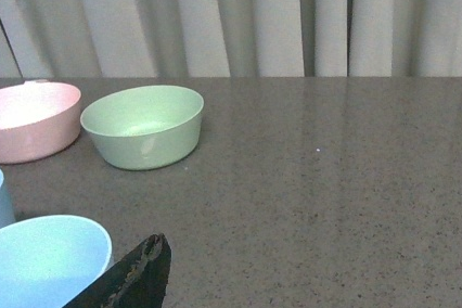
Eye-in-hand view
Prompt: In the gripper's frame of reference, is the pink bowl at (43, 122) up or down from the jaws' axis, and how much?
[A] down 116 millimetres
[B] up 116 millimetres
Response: [A] down 116 millimetres

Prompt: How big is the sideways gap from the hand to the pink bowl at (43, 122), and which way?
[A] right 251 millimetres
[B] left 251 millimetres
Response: [B] left 251 millimetres

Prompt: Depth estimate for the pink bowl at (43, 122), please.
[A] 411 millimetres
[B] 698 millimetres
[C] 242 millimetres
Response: [A] 411 millimetres

